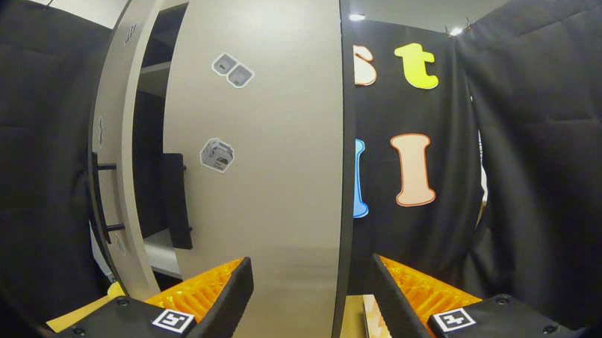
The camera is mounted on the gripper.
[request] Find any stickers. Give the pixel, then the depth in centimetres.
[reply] (x=217, y=154), 29.5 cm
